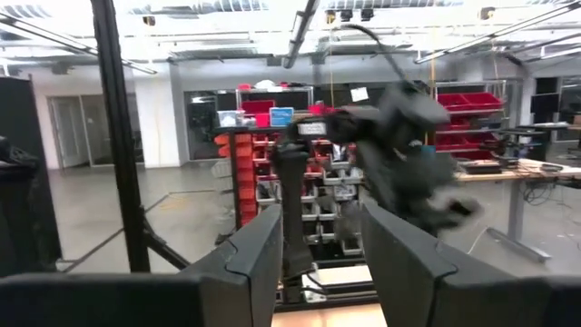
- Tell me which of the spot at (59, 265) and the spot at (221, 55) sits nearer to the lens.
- The spot at (59, 265)
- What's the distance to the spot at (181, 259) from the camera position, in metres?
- Approx. 0.70 m
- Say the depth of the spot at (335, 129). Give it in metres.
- Approx. 0.46 m
